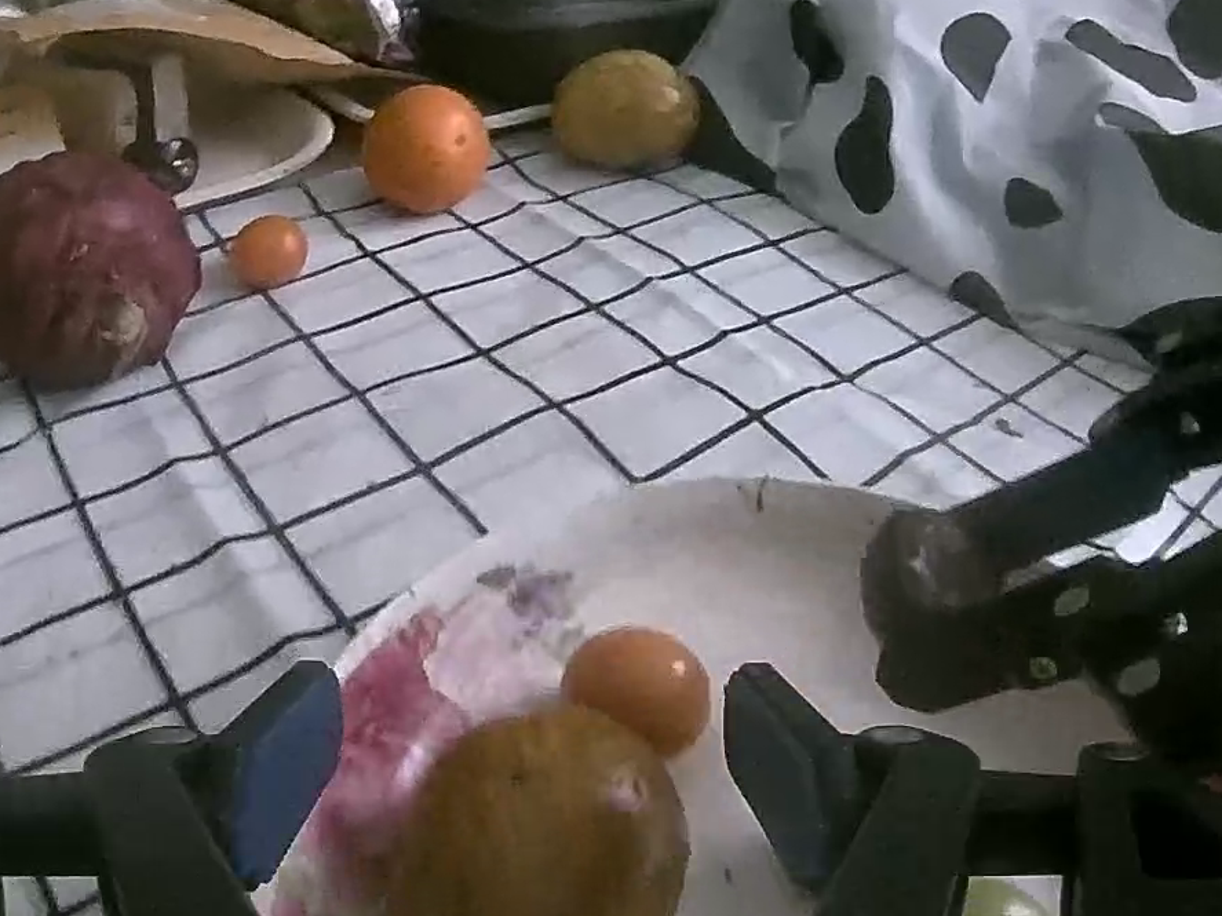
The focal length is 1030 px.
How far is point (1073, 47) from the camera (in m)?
0.405
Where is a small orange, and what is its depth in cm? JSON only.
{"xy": [423, 152], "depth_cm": 38.7}
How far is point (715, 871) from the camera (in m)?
0.191
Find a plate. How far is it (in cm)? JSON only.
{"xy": [746, 568], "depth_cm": 23.9}
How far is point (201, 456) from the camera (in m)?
0.291
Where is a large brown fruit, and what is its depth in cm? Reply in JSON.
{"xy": [546, 835], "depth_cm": 15.8}
